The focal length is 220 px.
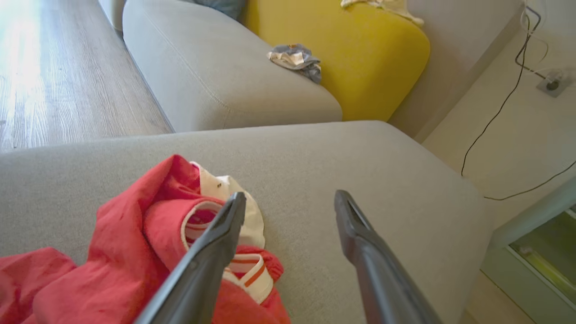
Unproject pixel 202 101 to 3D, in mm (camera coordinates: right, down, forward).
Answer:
(-217, -157, 571)

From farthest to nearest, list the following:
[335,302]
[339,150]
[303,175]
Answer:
1. [339,150]
2. [303,175]
3. [335,302]

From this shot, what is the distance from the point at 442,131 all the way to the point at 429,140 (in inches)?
2.63

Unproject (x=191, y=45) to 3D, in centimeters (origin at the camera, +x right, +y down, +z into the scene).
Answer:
(-30.9, -38.1, 71.8)

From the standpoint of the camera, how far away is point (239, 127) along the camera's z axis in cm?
57.4

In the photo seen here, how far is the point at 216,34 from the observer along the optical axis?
2.805 feet

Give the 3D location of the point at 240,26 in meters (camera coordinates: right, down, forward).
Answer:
(-0.219, -0.637, 1.037)

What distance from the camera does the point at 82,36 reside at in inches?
48.05

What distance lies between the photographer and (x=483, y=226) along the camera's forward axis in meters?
0.48

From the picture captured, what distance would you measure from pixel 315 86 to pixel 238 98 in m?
0.33

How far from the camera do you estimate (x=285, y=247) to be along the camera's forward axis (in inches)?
10.97

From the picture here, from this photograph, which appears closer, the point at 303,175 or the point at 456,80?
the point at 303,175

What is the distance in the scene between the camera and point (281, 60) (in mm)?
793

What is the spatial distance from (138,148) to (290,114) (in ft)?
1.32

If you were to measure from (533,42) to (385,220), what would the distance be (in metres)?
0.94

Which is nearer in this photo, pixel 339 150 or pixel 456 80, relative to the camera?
pixel 339 150

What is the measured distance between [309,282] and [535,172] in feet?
3.56

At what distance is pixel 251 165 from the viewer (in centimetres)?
37.4

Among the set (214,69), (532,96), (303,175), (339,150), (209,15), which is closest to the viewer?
(303,175)

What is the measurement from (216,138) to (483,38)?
92.1cm

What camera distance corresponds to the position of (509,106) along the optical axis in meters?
0.84

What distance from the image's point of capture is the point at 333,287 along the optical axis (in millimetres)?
264

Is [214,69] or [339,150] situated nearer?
[339,150]
